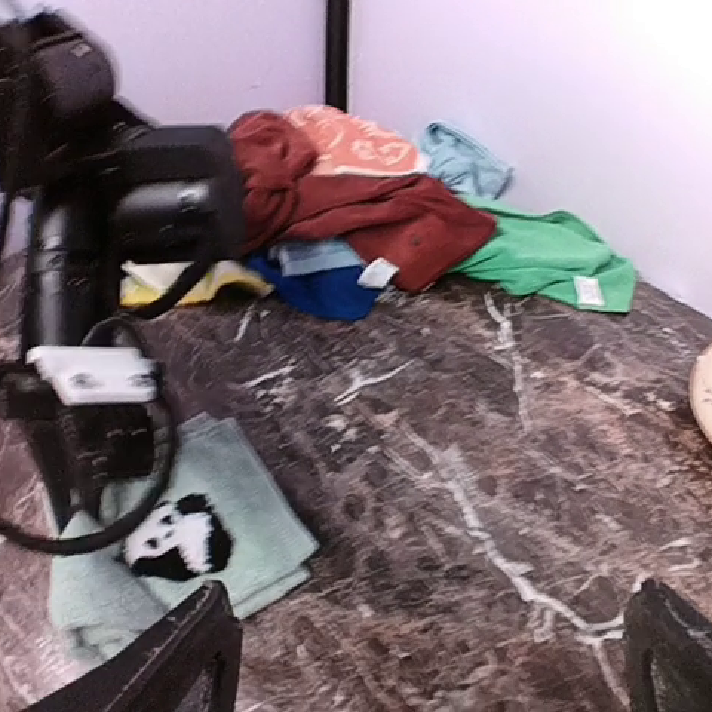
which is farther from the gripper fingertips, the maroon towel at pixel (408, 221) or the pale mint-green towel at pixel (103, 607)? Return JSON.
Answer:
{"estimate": "maroon towel"}
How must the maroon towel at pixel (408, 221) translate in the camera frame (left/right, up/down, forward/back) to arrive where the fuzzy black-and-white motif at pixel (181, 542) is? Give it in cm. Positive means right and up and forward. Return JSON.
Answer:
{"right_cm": -11.1, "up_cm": -22.3, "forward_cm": -22.7}
